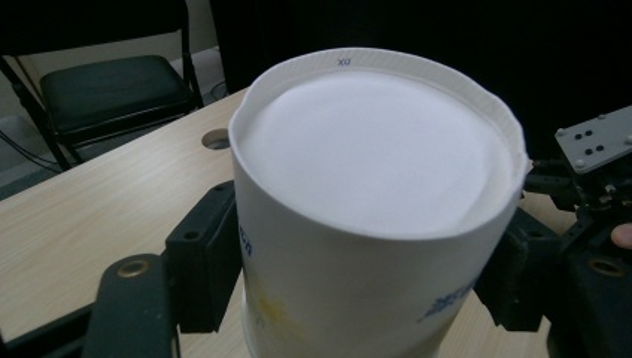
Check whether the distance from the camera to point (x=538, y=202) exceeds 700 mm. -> nope
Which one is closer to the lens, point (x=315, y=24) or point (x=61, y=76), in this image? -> point (x=61, y=76)
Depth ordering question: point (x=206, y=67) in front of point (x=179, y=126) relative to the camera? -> nope
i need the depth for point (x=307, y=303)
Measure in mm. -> 62 mm
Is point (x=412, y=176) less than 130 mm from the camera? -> yep
